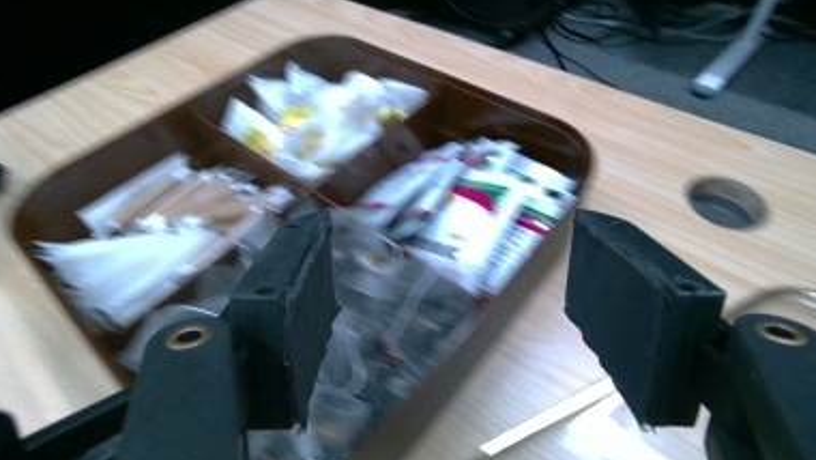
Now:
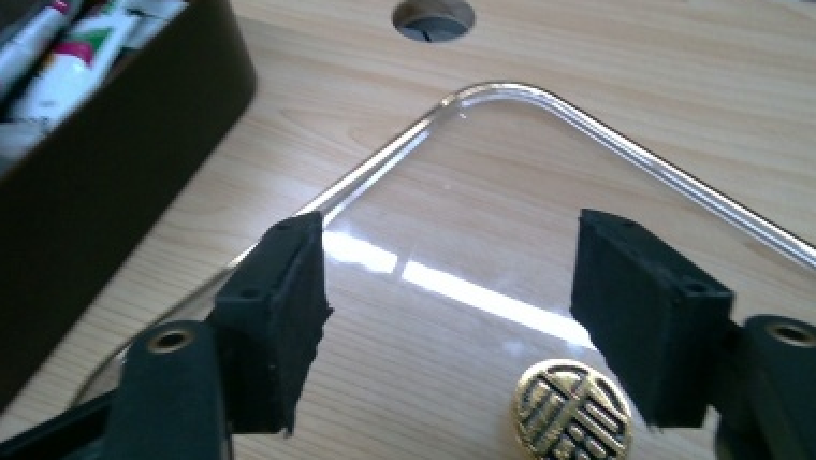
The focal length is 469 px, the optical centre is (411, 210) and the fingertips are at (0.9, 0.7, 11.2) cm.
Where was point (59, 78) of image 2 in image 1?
[464, 217]
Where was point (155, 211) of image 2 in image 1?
[497, 329]
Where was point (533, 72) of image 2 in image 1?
out of view
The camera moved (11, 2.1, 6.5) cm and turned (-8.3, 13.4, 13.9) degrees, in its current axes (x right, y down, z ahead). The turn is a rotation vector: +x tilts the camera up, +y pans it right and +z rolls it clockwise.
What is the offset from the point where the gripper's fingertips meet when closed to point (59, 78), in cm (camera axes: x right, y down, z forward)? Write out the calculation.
In image 1: (464, 217)
Lens distortion: small
Corrected for the turn = (464, 217) rotated by (8.3, -13.4, -13.9) degrees = (346, 149)
Shift in x = 346 − 59 = 287 px
Pixels from centre = 346 − 411 = -65 px
Depth = (focal length × move right − pixels from centre × move ahead) / shift = (469 × 11 − (-65) × 6.5) / 287 = (5159 − (-422.5)) / 287 = 5581.5 / 287 = 19.4 cm
Right of the camera ≈ -14.8 cm
Down from the camera ≈ -5.5 cm
Offset = (right, down, depth) − fingertips = (-14.8, -5.5, 19.4) − (0.9, 0.7, 11.2) = (-15.7, -6.2, 8.2) cm
If I closed now, would that point be between the fingertips? no
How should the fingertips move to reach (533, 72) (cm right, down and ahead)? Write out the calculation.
In image 1: out of view, so can't triangulate
Depth by eye ≈ 25.2 cm
Right of the camera = (x − centre x) × depth / focal length = (533 − 411) × 25.2 / 469 = 6.6 cm
Down from the camera = (y − centre y) × depth / focal length = (72 − 210) × 25.2 / 469 = -7.4 cm
Offset = (right, down, depth) − fingertips = (6.6, -7.4, 25.2) − (0.9, 0.7, 11.2) = (5.7, -8.1, 14.0) cm
If I closed now, would that point be between the fingertips? no
